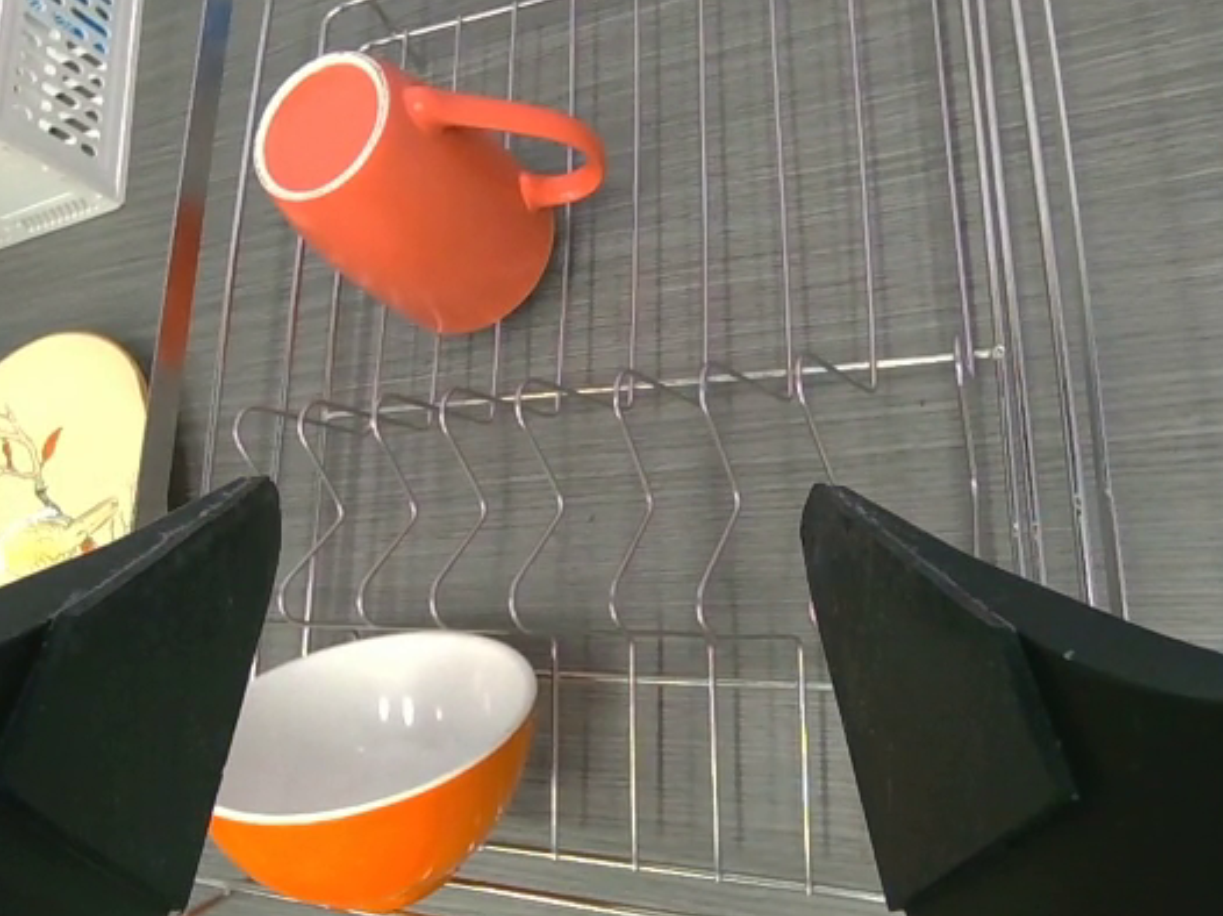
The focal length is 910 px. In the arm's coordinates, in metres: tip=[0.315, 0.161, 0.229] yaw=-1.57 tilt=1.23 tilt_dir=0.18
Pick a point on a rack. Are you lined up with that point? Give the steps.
Rack: pixel (1014, 305)
Spot straight below the gripper: (797, 607)
Error right in the image ≈ 0.085 m
Error up in the image ≈ 0.103 m
Image right, in the arm's axes = (cos(yaw), sin(yaw)) = (cos(-1.57), sin(-1.57)) = (0.001, -1.000)
Image up, in the arm's axes = (-sin(yaw), cos(yaw)) = (1.000, 0.001)
Move = error right × image right + error up × image up = 0.085 × (0.001, -1.000) + 0.103 × (1.000, 0.001) = (0.103, -0.085) m
Target = tip + move = (0.315, 0.161) + (0.103, -0.085) = (0.418, 0.076) m
Distance to move = √(0.103² + (-0.085)²) = 0.134 m
Lined up (within 0.02 m)? 0.134 ≥ 0.02, so no
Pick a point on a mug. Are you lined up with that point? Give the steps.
Mug: pixel (410, 189)
Spot straight below the gripper: (797, 607)
Error right in the image ≈ -0.096 m
Error up in the image ≈ 0.132 m
Image right, in the arm's axes = (cos(yaw), sin(yaw)) = (cos(-1.57), sin(-1.57)) = (0.001, -1.000)
Image up, in the arm's axes = (-sin(yaw), cos(yaw)) = (1.000, 0.001)
Move = error right × image right + error up × image up = -0.096 × (0.001, -1.000) + 0.132 × (1.000, 0.001) = (0.132, 0.096) m
Target = tip + move = (0.315, 0.161) + (0.132, 0.096) = (0.447, 0.257) m
Distance to move = √(0.132² + 0.096²) = 0.163 m
Lined up (within 0.02 m)? 0.163 ≥ 0.02, so no
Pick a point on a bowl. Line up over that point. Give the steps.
Bowl: pixel (375, 773)
Spot straight below the gripper: (797, 607)
Error right in the image ≈ -0.130 m
Error up in the image ≈ -0.057 m
Image right, in the arm's axes = (cos(yaw), sin(yaw)) = (cos(-1.57), sin(-1.57)) = (0.001, -1.000)
Image up, in the arm's axes = (-sin(yaw), cos(yaw)) = (1.000, 0.001)
Move = error right × image right + error up × image up = -0.130 × (0.001, -1.000) + (-0.057) × (1.000, 0.001) = (-0.057, 0.130) m
Target = tip + move = (0.315, 0.161) + (-0.057, 0.130) = (0.258, 0.291) m
Distance to move = √((-0.057)² + 0.130²) = 0.142 m
Lined up before the move (within 0.02 m)? 0.142 ≥ 0.02, so no
